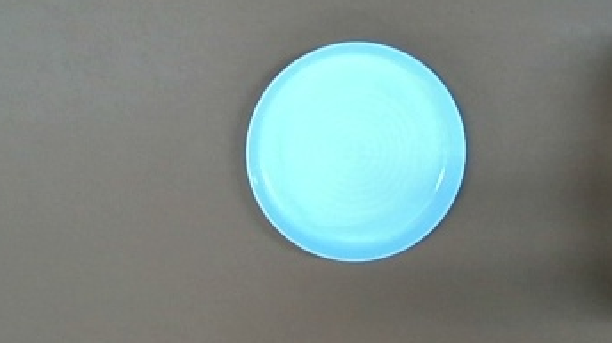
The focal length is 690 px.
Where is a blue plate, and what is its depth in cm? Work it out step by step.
Position in the image: (354, 139)
Edges: (246, 151), (465, 151)
Size in the image = 465 - 246 = 219 px
Real size ≈ 18.6 cm
Distance = focal length · real size / size in the image = 690 · 18.6 / 219 = 58.6 cm
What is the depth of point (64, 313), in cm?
60.9
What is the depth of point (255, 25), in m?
0.585
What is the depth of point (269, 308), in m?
0.613
